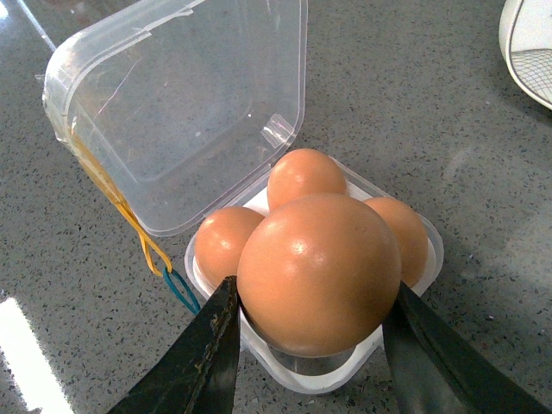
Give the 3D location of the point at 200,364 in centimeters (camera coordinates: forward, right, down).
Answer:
(6.5, -1.5, 2.9)

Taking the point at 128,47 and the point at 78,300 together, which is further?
the point at 78,300

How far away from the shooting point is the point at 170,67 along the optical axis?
0.12 m

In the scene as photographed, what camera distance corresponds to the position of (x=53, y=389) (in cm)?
17.7

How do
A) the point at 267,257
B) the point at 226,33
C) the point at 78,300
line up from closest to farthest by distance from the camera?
the point at 267,257 → the point at 226,33 → the point at 78,300

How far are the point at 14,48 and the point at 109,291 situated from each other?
374 millimetres

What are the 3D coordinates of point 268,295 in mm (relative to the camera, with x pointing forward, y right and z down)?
(83, -2, 20)

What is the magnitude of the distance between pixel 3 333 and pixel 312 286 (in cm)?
21.2

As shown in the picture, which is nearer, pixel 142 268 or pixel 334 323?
pixel 334 323

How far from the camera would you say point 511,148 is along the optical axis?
22.3 centimetres

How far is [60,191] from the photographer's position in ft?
0.84

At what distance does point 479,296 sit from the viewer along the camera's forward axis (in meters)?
0.18

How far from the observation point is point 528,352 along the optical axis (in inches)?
6.25

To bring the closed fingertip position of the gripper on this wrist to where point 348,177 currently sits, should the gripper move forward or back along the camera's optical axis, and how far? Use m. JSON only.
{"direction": "forward", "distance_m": 0.076}

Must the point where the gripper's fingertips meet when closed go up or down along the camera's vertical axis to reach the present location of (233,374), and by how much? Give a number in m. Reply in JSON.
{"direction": "down", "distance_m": 0.020}

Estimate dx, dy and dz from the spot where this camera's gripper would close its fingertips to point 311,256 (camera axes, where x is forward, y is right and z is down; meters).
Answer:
(-0.020, 0.000, -0.012)

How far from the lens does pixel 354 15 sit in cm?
33.8

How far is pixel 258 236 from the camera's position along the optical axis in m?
0.09

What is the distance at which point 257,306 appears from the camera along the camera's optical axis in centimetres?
8.5

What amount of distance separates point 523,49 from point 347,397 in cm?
22.4

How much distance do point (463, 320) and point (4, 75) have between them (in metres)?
0.48

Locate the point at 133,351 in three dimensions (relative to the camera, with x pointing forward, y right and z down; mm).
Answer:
(182, -77, 75)

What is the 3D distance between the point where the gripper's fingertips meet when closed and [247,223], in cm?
5.7

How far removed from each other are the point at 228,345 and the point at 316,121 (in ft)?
0.69

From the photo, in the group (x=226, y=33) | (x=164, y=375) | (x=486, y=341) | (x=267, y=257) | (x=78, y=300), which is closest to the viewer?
(x=164, y=375)

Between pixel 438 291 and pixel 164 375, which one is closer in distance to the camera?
pixel 164 375
